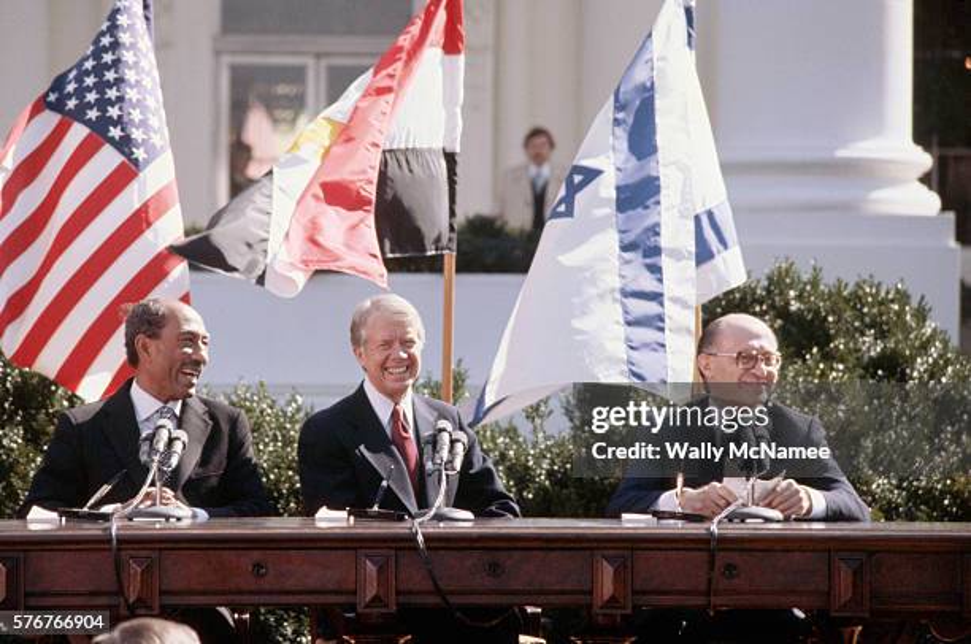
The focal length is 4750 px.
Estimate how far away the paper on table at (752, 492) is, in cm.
1512.5
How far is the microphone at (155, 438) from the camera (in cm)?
1471.1
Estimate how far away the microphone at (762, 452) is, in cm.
1531.2
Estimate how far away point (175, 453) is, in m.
14.687
